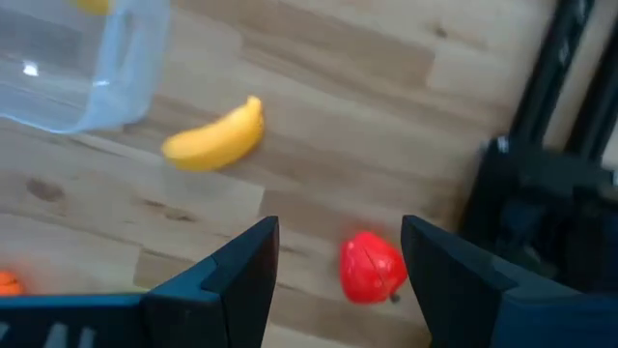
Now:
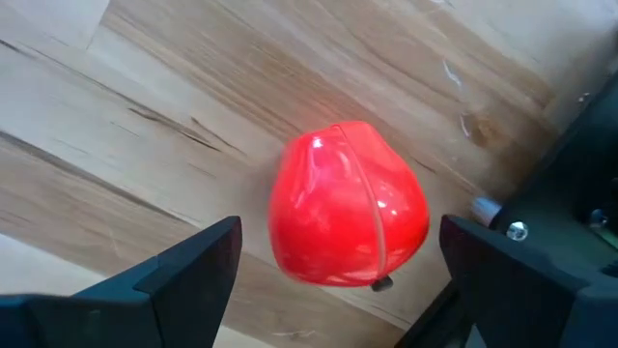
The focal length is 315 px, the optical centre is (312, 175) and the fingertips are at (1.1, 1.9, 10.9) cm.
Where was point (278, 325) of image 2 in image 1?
[360, 335]
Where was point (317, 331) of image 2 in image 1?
[380, 338]
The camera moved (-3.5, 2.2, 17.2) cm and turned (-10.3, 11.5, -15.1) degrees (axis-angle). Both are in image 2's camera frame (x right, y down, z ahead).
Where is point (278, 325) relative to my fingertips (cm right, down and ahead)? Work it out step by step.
In image 1: (360, 335)
Lens distortion: small
Without the rotation = (360, 335) rotated by (10.3, -11.5, 15.1) degrees = (263, 268)
Disparity in y = 268 − 325 = -57 px
Pixels from centre = 268 − 175 = 93 px
Depth = (focal length × move down − pixels from centre × move ahead) / disparity = (315 × 2.2 − 93 × 17.2) / (-57) = (693 − 1599.6) / (-57) = -906.6 / (-57) = 15.9 cm
Right of the camera = (x − centre x) × depth / focal length = (278 − 312) × 15.9 / 315 = -1.7 cm
Down from the camera = (y − centre y) × depth / focal length = (325 − 175) × 15.9 / 315 = 7.6 cm
Offset = (right, down, depth) − fingertips = (-1.7, 7.6, 15.9) − (1.1, 1.9, 10.9) = (-2.8, 5.7, 5.0) cm
Between the fingers? no
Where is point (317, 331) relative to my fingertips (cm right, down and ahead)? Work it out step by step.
In image 1: (380, 338)
Lens distortion: small
Without the rotation = (380, 338) rotated by (10.3, -11.5, 15.1) degrees = (280, 274)
Disparity in y = 274 − 331 = -57 px
Pixels from centre = 274 − 175 = 99 px
Depth = (focal length × move down − pixels from centre × move ahead) / disparity = (315 × 2.2 − 99 × 17.2) / (-57) = (693 − 1702.8) / (-57) = -1009.8 / (-57) = 17.7 cm
Right of the camera = (x − centre x) × depth / focal length = (317 − 312) × 17.7 / 315 = 0.3 cm
Down from the camera = (y − centre y) × depth / focal length = (331 − 175) × 17.7 / 315 = 8.8 cm
Offset = (right, down, depth) − fingertips = (0.3, 8.8, 17.7) − (1.1, 1.9, 10.9) = (-0.8, 6.9, 6.8) cm
Between the fingers? no
